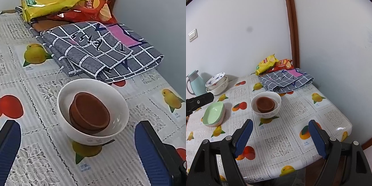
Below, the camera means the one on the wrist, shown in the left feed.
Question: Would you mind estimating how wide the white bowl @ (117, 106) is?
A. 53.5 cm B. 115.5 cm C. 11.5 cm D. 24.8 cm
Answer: C.

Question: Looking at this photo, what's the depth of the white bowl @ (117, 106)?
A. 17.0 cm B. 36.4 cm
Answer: B.

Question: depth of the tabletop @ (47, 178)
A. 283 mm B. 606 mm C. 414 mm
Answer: A.

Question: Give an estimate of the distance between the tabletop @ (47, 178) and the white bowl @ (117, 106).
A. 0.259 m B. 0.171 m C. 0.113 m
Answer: B.

